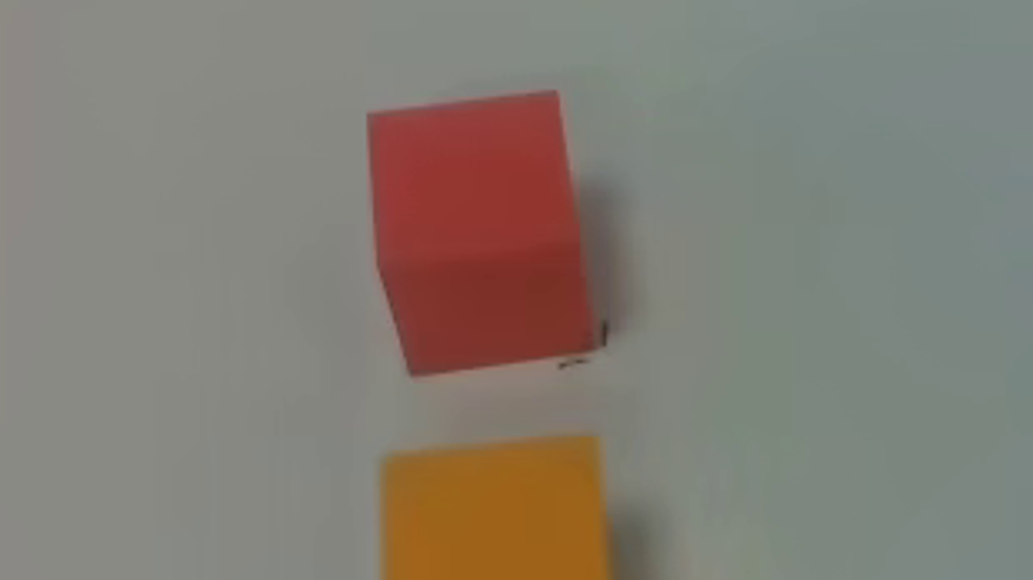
Input: Could you tell me whether the red cube near 471,181 would fit into a gap 7cm wide?
Output: Yes
Input: How far is the red cube near 471,181 from me, looking through this camera, in centimetres? Number only.
Output: 40.3
